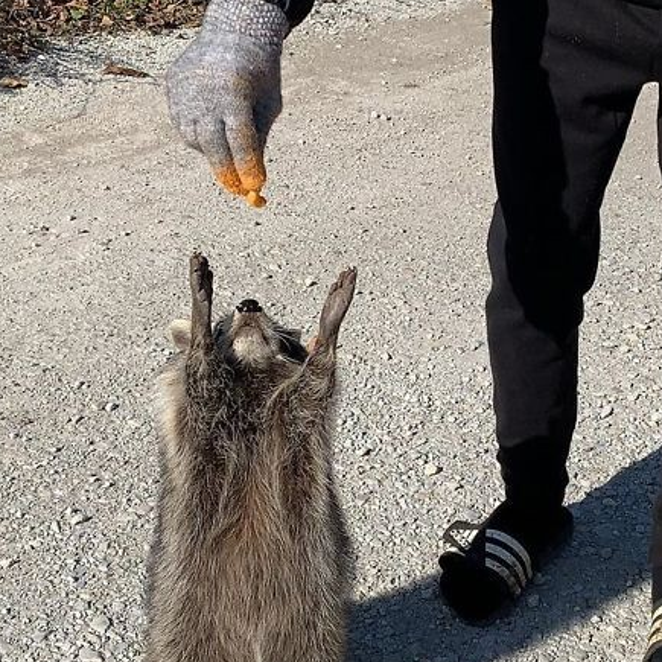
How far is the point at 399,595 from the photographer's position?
3649 mm

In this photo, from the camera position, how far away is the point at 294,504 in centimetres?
299

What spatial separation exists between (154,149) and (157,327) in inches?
61.6

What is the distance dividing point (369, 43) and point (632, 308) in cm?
305

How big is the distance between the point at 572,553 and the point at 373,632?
0.64 m

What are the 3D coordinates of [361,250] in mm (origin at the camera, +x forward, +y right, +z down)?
(5495, 119, -313)

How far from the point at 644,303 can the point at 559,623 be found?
1877 millimetres

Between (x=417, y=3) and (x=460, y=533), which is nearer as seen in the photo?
(x=460, y=533)

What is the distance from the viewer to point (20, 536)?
12.4 ft

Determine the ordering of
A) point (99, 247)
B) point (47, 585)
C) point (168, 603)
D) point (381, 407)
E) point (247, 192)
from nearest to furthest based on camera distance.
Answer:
1. point (247, 192)
2. point (168, 603)
3. point (47, 585)
4. point (381, 407)
5. point (99, 247)

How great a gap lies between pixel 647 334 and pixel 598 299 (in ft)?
0.94

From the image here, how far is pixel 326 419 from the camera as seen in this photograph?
9.88ft

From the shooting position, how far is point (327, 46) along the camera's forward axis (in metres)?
7.50

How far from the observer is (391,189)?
19.8ft

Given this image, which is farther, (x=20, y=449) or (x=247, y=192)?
(x=20, y=449)

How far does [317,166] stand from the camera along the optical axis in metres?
6.19

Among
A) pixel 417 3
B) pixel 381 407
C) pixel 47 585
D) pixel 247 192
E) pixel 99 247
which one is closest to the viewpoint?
pixel 247 192

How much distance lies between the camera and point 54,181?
231 inches

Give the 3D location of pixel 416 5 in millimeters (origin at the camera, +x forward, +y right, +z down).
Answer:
(8286, 499, -1902)

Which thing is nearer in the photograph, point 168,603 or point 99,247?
point 168,603

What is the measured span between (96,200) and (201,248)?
1.96ft

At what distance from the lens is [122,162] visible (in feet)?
19.9

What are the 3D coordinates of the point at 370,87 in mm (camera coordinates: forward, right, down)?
(7074, 198, -1214)
